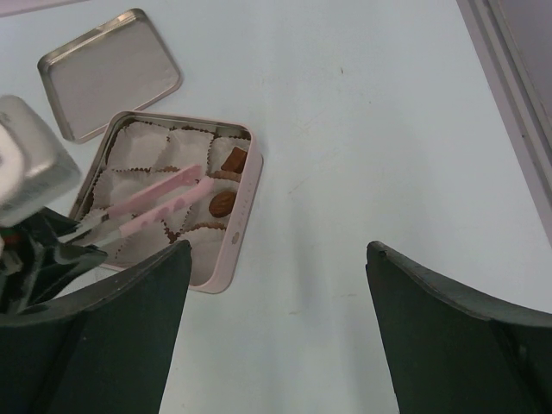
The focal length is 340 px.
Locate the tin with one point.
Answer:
(243,208)

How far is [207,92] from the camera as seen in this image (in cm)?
45.5

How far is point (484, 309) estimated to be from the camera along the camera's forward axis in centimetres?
7.4

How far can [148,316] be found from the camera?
0.103 m

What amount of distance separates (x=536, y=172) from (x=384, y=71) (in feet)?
0.688

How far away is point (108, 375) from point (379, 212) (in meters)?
0.327

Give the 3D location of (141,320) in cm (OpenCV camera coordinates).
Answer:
(-4.0, 3.2, 9.7)

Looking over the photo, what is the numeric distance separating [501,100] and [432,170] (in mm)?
127

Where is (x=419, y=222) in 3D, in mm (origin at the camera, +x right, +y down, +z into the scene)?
(149, 14, 358)

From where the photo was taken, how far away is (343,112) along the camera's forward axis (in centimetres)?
41.5

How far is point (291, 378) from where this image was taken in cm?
32.7

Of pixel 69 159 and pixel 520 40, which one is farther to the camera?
pixel 520 40

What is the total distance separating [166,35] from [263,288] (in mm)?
404

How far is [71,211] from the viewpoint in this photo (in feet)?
1.184

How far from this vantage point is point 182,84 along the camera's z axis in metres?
0.467

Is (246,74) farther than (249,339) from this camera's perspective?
Yes

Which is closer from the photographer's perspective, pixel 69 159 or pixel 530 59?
pixel 69 159

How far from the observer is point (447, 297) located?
0.083 m
